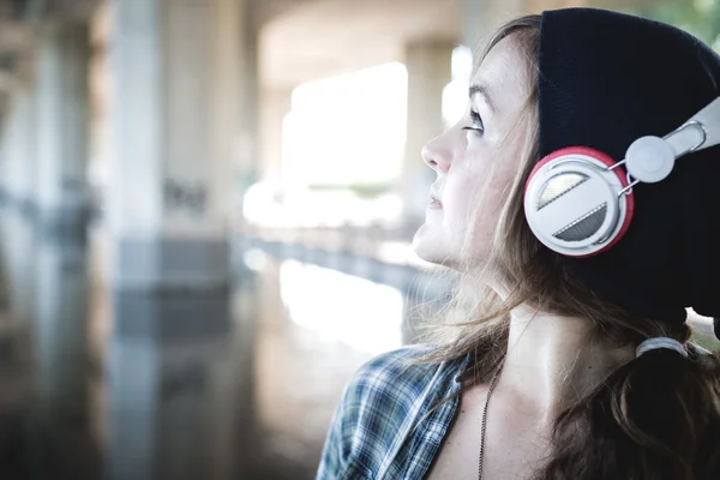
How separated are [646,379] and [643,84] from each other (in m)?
0.56

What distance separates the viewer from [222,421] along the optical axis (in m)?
6.38

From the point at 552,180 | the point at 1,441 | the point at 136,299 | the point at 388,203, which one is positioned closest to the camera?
the point at 552,180

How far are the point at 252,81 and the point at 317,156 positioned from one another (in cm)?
3048

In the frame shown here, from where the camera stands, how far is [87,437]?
5.92 metres

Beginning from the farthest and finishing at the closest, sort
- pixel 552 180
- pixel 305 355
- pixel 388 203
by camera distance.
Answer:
1. pixel 388 203
2. pixel 305 355
3. pixel 552 180

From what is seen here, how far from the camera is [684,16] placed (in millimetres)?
15828

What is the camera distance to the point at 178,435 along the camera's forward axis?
19.7 ft

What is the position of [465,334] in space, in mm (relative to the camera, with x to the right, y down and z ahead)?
(263, 236, 1843)

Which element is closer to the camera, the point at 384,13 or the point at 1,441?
the point at 1,441

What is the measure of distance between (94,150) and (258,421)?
242 ft

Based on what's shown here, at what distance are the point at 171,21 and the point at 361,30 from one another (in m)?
16.4

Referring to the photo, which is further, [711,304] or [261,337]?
[261,337]

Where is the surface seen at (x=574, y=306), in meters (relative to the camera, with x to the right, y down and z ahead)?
(0.44, 0.14, 1.52)

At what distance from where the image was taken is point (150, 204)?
45.3 ft

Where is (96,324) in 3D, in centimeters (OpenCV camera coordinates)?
(-390, 125, 1089)

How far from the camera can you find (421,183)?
2948 centimetres

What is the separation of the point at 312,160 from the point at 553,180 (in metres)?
55.6

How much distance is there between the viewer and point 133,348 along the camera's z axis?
9.25 m

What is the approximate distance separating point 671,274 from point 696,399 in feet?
0.78

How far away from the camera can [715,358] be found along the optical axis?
1580 mm

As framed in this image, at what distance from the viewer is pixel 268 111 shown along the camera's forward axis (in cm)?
4788

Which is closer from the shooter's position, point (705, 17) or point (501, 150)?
point (501, 150)
